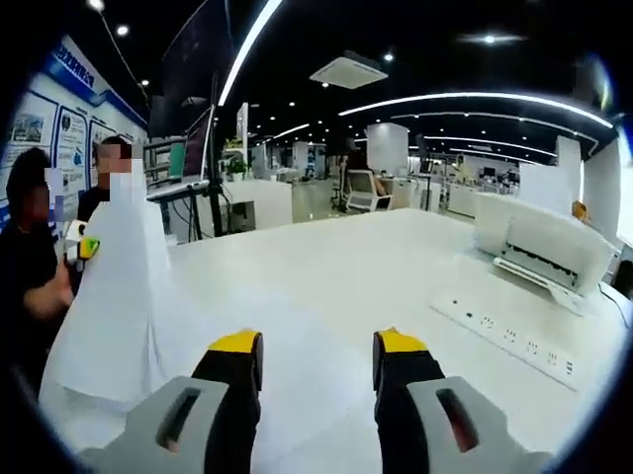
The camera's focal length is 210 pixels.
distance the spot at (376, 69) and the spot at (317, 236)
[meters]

About 3.169 metres.

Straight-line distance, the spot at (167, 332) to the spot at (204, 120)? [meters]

About 0.627 metres.

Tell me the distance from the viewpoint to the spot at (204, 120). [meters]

About 0.519 metres.

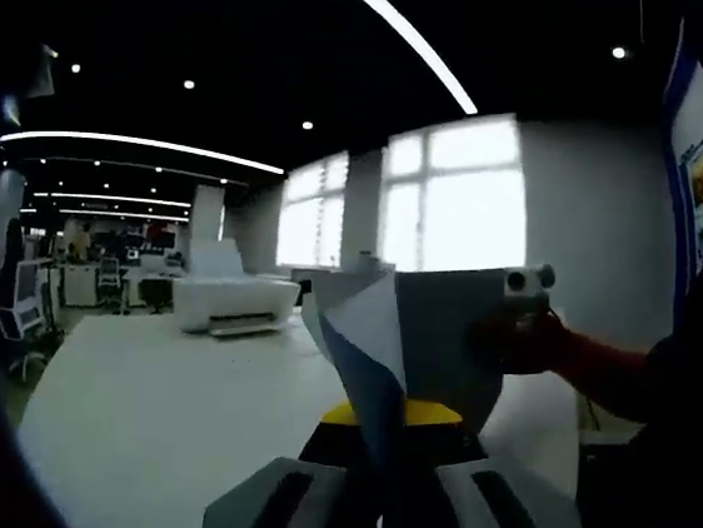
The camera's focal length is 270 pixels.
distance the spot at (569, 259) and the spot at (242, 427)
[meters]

About 2.649 metres.

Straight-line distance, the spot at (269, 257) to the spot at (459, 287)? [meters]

About 5.317 metres.

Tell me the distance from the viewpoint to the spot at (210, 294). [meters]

About 0.703 metres.

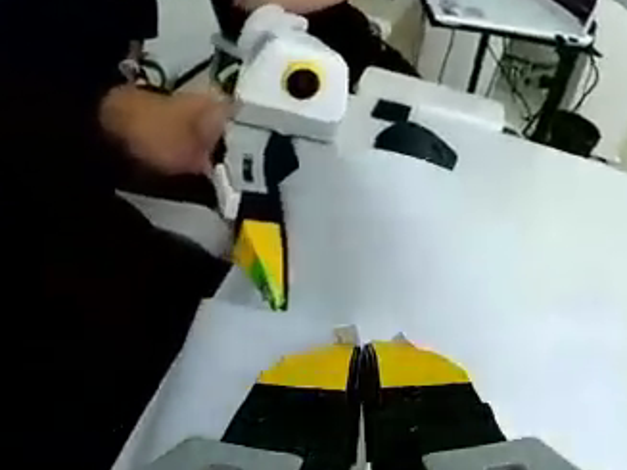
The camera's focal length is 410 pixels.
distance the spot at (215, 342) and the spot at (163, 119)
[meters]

About 0.200 metres.

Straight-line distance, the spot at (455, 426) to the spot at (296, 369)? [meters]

About 0.041 metres.

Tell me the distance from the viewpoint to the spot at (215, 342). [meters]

About 0.302 metres.

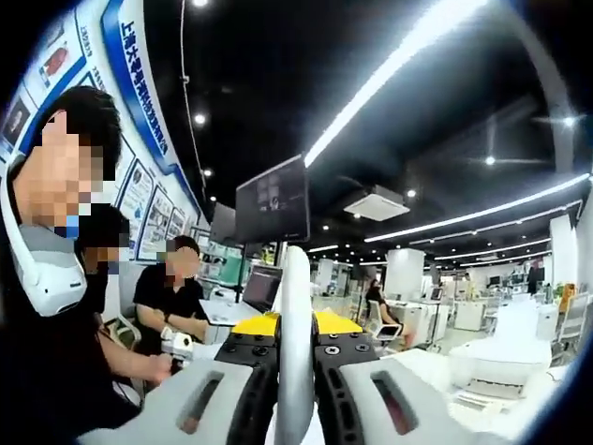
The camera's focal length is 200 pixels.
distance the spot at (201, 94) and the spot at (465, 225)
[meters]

About 6.189 metres.

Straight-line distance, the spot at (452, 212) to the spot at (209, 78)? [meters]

About 4.964 metres.

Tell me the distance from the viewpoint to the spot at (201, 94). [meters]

About 1.909 metres.

